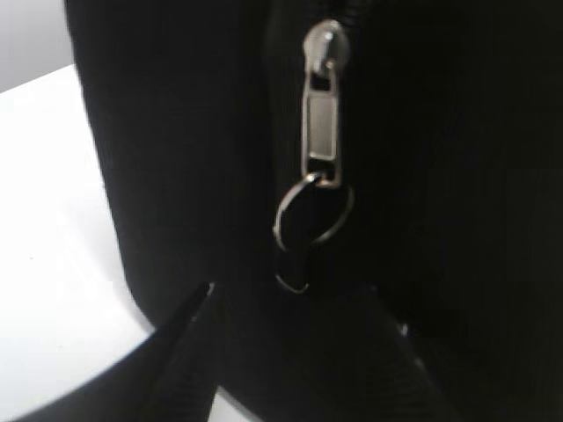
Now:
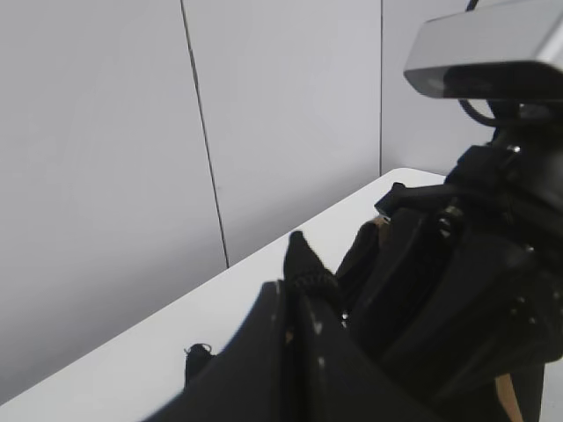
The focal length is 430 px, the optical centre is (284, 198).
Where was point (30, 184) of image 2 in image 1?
out of view
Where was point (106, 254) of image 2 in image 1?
out of view
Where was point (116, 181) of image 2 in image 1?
out of view
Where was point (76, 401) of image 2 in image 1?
out of view
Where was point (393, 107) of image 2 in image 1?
out of view
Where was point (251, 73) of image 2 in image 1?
out of view
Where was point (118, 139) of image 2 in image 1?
out of view
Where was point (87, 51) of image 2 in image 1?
out of view
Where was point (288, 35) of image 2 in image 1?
out of view
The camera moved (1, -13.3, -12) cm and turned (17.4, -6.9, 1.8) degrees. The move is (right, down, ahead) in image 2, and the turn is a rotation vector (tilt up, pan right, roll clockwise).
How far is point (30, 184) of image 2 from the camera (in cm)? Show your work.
Match in image 1: out of view, so can't triangulate
Depth by eye ~ 46.6 cm
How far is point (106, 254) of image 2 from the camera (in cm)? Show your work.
Match in image 1: out of view, so can't triangulate
Depth by eye ~ 54.7 cm
